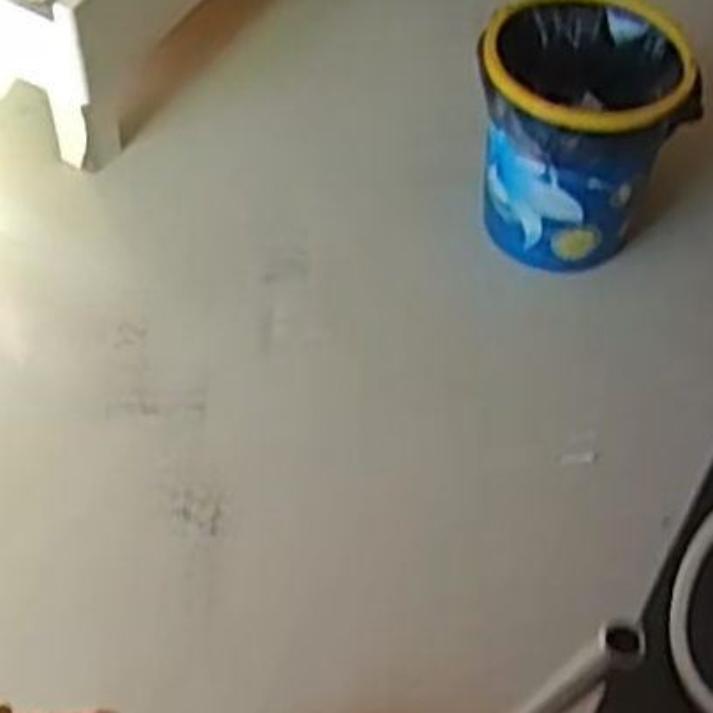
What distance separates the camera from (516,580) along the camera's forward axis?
142.3 centimetres

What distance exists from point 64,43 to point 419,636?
2.832 ft

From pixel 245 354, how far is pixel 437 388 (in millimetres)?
246

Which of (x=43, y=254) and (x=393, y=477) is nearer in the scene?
(x=393, y=477)

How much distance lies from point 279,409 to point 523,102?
462 millimetres

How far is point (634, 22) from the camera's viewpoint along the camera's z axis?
5.045 feet

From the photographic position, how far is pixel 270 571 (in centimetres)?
141.7

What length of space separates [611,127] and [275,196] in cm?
55.6

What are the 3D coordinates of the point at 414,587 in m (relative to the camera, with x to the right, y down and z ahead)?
(0.069, 0.273, 1.416)

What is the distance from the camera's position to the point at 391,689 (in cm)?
136.0

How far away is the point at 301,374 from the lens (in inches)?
60.31

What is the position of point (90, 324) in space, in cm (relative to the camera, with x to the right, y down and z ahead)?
(-35.7, -4.0, 166.5)

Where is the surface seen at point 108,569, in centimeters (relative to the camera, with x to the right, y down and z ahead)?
(-30.6, 26.3, 148.8)

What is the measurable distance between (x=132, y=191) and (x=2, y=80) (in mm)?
233

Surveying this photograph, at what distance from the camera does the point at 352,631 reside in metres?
1.398

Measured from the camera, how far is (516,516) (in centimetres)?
144.4

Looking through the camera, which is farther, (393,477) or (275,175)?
(275,175)

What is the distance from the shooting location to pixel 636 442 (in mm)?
1470

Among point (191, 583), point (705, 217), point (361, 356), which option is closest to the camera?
point (191, 583)

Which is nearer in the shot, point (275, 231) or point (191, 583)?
point (191, 583)

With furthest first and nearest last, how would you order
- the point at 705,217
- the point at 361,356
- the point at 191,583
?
1. the point at 705,217
2. the point at 361,356
3. the point at 191,583

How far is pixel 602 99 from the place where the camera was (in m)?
1.522

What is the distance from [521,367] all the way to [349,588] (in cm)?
37.6
